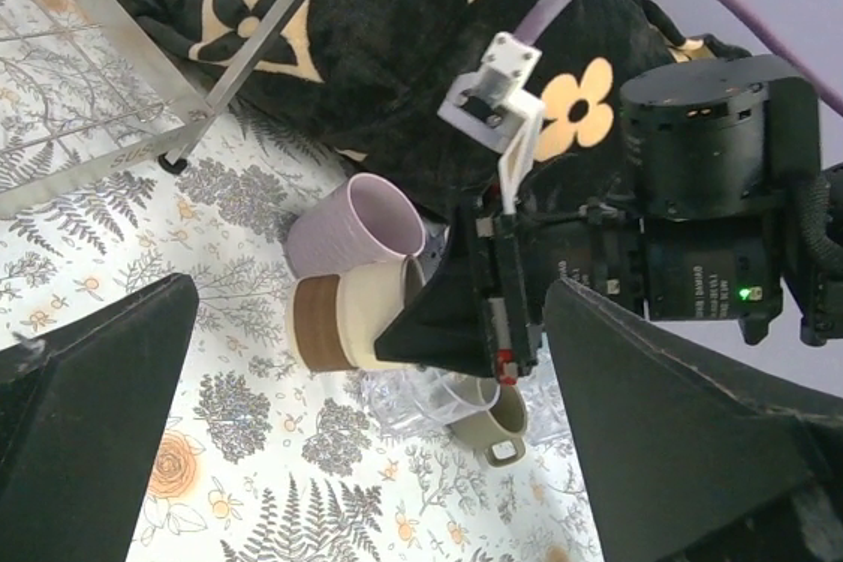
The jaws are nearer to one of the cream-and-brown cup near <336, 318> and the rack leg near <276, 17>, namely the cream-and-brown cup.
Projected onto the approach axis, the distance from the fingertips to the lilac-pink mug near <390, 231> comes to 10.7 inches.
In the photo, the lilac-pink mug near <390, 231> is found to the right of the gripper.
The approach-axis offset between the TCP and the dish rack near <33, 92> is 10.9 inches.
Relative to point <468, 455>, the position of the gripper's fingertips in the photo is higher.
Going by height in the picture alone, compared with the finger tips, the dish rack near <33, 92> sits higher.
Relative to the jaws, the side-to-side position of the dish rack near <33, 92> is 10.2 inches left.
